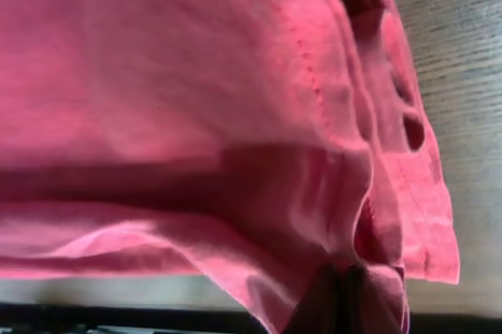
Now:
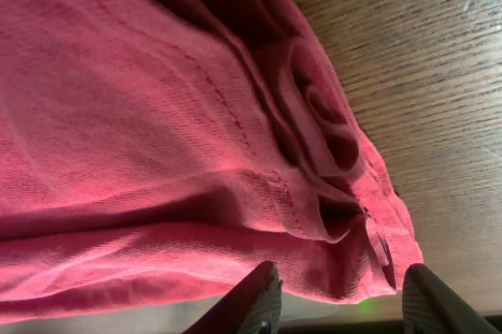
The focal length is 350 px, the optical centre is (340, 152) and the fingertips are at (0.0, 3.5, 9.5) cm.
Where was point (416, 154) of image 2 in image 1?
[471, 143]
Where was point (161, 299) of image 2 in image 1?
[190, 269]
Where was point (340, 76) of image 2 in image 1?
[414, 56]
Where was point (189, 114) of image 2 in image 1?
[269, 80]
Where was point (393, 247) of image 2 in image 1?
[432, 237]
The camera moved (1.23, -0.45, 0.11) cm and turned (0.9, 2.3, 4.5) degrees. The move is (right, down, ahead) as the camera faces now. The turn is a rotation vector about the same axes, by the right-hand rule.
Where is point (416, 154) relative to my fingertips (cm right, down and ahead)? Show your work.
In image 1: (471, 143)
Lens distortion: small
Without the rotation = (471, 143) rotated by (-0.9, -2.3, -4.5) degrees = (454, 139)
Shift in x = 454 - 416 = 38 px
Pixels from centre = 454 - 340 = 114 px
Depth = (focal length * move right - pixels from centre * move ahead) / shift = (350 * 1.23 - 114 * 0.11) / 38 = (430.5 - 12.54) / 38 = 417.96 / 38 = 11.0 cm
Right of the camera = (x - centre x) * depth / focal length = (416 - 340) * 11.0 / 350 = 2.4 cm
Down from the camera = (y - centre y) * depth / focal length = (154 - 152) * 11.0 / 350 = 0.1 cm
Offset = (right, down, depth) - fingertips = (2.4, 0.1, 11.0) - (0.0, 3.5, 9.5) = (2.4, -3.4, 1.5) cm
Between the fingers? no
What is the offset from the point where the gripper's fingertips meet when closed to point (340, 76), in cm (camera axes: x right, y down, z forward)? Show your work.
In image 1: (414, 56)
Lens distortion: small
Without the rotation = (414, 56) rotated by (-0.9, -2.3, -4.5) degrees = (392, 58)
Shift in x = 392 - 340 = 52 px
Pixels from centre = 392 - 340 = 52 px
Depth = (focal length * move right - pixels from centre * move ahead) / shift = (350 * 1.23 - 52 * 0.11) / 52 = (430.5 - 5.72) / 52 = 424.78 / 52 = 8.2 cm
Right of the camera = (x - centre x) * depth / focal length = (340 - 340) * 8.2 / 350 = 0.0 cm
Down from the camera = (y - centre y) * depth / focal length = (76 - 152) * 8.2 / 350 = -1.8 cm
Offset = (right, down, depth) - fingertips = (0.0, -1.8, 8.2) - (0.0, 3.5, 9.5) = (0.0, -5.3, -1.3) cm
Between the fingers? no
